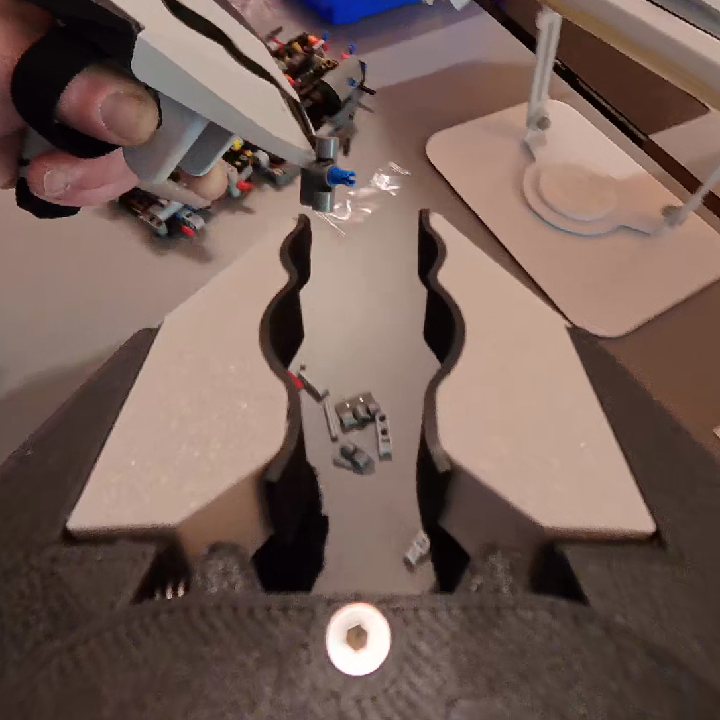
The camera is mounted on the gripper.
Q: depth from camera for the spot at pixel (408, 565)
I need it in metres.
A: The spot at pixel (408, 565) sits about 0.300 m away.
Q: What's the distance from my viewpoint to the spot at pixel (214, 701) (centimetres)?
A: It's 5.1 cm away.
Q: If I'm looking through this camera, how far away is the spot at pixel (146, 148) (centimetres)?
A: Roughly 18.4 cm from the viewpoint.
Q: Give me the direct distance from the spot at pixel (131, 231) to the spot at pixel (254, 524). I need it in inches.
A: Somewhere around 14.2 in.
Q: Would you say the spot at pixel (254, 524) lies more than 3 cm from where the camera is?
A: Yes
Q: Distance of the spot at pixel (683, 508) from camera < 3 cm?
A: No
